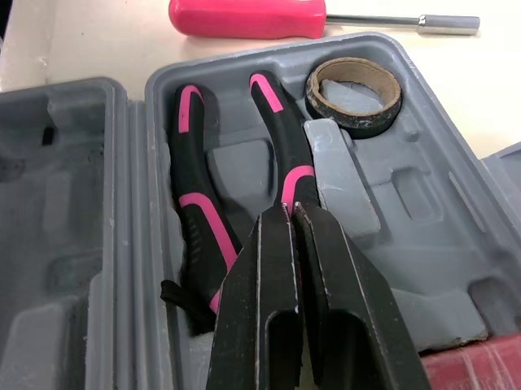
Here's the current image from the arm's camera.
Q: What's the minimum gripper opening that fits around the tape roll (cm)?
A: 3.8 centimeters
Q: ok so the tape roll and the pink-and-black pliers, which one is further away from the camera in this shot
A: The tape roll
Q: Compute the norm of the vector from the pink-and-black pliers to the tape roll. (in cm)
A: 8.4 centimeters
